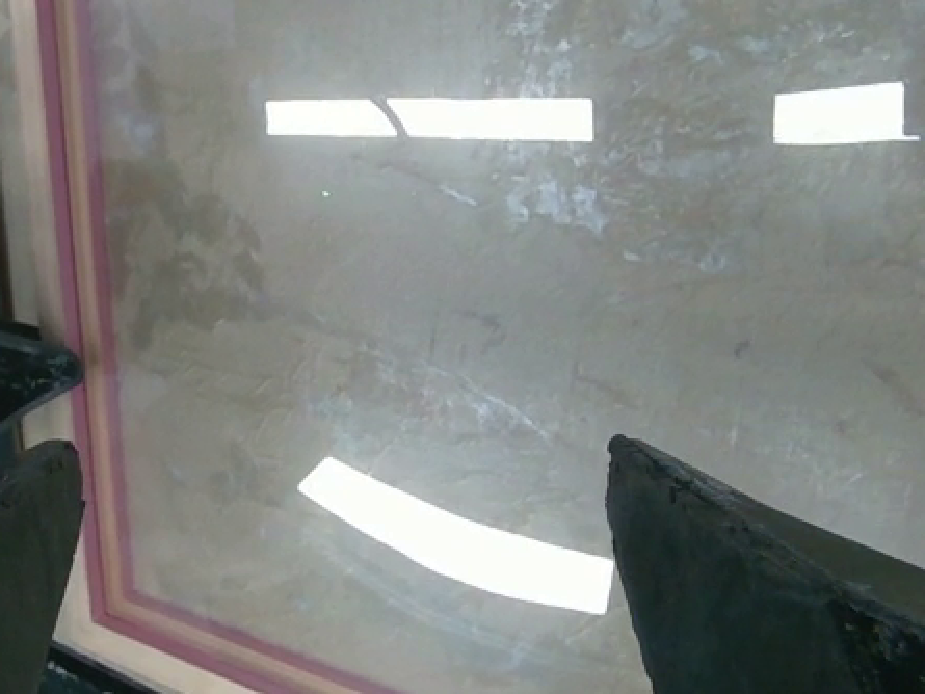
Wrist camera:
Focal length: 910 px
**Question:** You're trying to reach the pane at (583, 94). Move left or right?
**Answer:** right

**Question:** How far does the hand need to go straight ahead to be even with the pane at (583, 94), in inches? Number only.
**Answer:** 4.9

